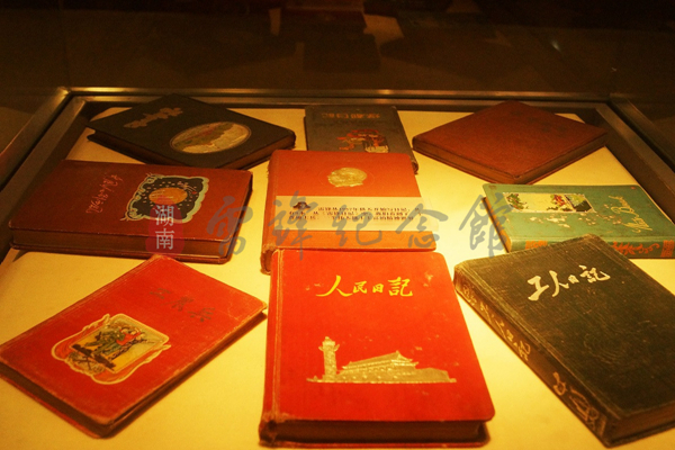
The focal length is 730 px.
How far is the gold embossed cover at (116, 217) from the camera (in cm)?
64.6
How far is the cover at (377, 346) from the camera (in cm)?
50.4
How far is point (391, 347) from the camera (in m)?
0.493
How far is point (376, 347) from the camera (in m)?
0.493
